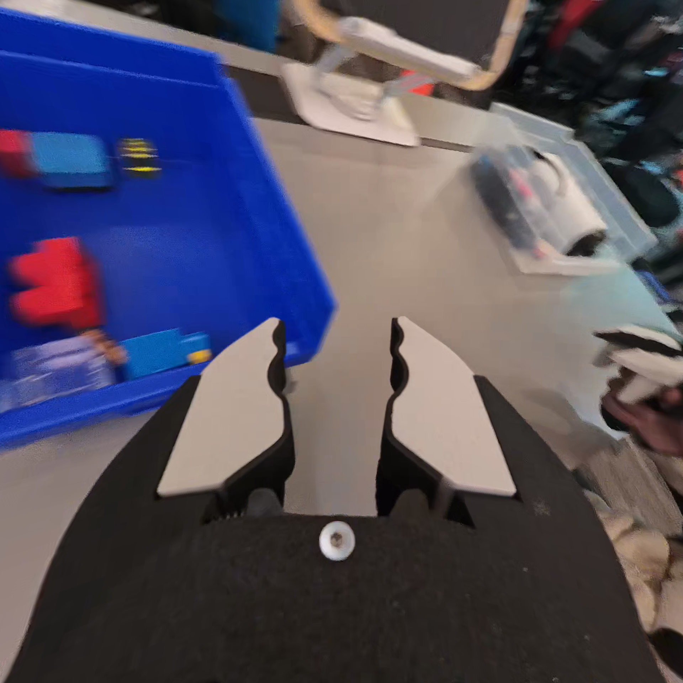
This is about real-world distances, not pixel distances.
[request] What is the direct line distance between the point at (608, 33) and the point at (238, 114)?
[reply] about 3295 mm
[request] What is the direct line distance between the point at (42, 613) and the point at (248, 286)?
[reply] about 274 mm
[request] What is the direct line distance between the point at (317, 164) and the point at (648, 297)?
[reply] about 734 mm
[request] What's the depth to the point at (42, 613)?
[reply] about 44 mm
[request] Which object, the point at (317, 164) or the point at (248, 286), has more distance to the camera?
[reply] the point at (317, 164)
